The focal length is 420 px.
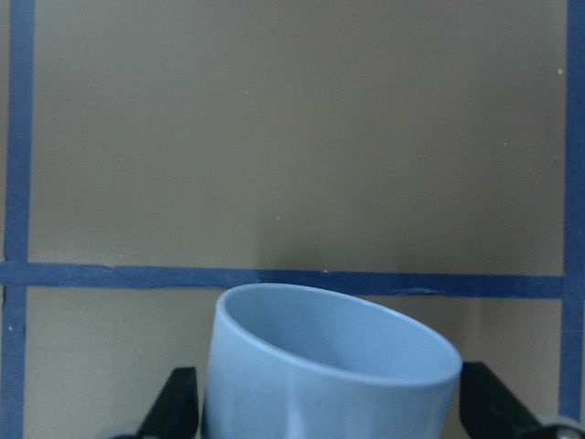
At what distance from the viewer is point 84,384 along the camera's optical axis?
176 mm

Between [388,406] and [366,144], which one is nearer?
[388,406]

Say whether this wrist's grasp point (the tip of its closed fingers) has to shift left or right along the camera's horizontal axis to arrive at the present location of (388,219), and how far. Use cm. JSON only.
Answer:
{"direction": "right", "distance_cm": 2.8}

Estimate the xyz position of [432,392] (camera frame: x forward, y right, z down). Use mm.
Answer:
(136, 45, 55)

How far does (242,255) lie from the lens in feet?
0.581

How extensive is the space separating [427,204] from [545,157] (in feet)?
0.178

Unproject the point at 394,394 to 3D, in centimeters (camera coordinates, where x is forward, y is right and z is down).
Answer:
(12.2, 2.9, 5.0)

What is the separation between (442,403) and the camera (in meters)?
0.144

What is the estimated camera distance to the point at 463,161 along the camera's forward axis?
0.179 metres

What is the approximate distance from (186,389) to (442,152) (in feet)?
0.440

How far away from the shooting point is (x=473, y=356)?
179 mm

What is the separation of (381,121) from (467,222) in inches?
2.21

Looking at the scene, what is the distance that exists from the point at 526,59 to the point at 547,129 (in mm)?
31

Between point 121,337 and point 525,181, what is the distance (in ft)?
0.596

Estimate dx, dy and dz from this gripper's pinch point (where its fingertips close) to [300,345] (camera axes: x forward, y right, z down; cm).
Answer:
(0.5, -1.0, -0.9)

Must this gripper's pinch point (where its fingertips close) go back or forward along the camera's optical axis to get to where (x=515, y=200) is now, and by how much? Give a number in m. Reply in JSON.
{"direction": "forward", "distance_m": 0.019}

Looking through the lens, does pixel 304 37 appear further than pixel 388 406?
Yes

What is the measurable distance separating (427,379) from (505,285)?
0.219ft

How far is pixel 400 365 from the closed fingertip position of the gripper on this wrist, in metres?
0.029

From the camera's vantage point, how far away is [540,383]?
0.180 meters

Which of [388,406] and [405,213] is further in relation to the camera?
[405,213]

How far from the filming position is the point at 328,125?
17.8 cm

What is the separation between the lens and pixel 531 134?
17.9 centimetres

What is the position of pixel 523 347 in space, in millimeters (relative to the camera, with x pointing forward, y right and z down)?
(180, 97, 54)

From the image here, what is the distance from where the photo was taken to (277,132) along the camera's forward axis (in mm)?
177
